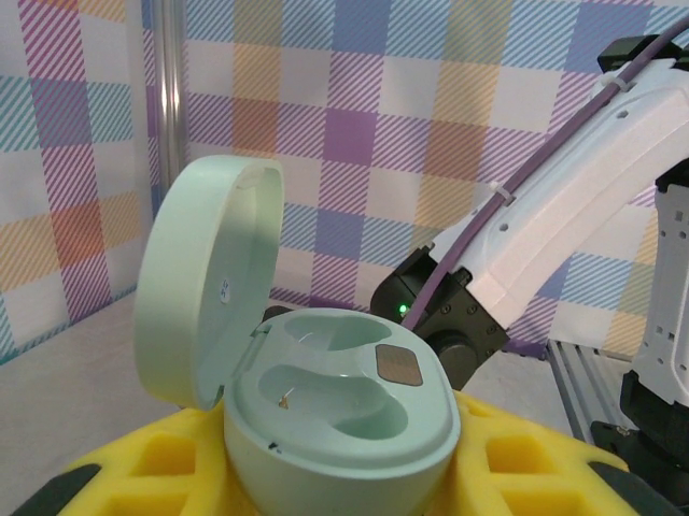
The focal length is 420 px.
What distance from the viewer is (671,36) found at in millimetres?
254

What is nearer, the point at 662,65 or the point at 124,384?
the point at 662,65

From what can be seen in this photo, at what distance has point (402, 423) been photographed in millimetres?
71

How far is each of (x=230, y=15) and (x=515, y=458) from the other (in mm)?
805

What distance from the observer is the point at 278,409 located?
6.9cm

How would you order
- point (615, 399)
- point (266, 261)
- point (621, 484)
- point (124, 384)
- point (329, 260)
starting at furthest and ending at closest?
1. point (329, 260)
2. point (615, 399)
3. point (124, 384)
4. point (266, 261)
5. point (621, 484)

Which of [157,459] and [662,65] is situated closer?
[157,459]

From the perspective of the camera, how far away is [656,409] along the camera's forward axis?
1.270ft

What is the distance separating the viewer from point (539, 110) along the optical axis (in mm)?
634

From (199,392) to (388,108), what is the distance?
686 mm

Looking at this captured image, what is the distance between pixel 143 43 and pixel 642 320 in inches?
37.36

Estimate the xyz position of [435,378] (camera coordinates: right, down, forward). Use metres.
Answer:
(0.019, 0.023, 0.081)

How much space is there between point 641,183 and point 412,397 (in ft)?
0.812

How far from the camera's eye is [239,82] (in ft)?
2.434

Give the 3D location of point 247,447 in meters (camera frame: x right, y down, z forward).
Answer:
(-0.014, 0.029, 0.065)

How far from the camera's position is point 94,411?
0.474m

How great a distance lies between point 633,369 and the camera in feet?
1.335
